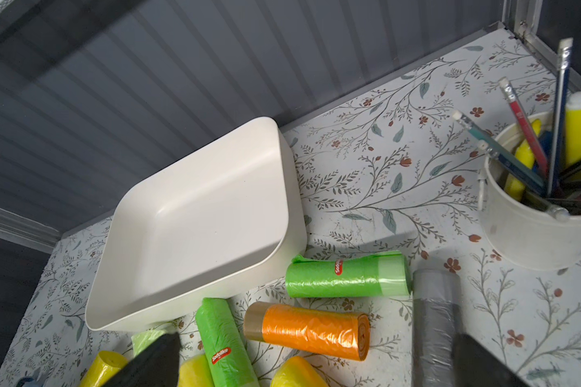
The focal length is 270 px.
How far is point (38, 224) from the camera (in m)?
0.731
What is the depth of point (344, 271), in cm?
31.8
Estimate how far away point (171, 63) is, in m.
0.462
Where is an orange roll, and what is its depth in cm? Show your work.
Position in the image: (312, 330)
Opposite edges: (244, 323), (369, 338)
Size in the image = sqrt((369 - 244)^2 + (338 - 323)^2) = 126 px
Physical size: about 14.9 cm
Distance = focal length * physical size / size in the image = 270 * 14.9 / 126 = 31.9 cm
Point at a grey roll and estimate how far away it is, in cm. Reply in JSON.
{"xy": [435, 334], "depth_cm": 25.4}
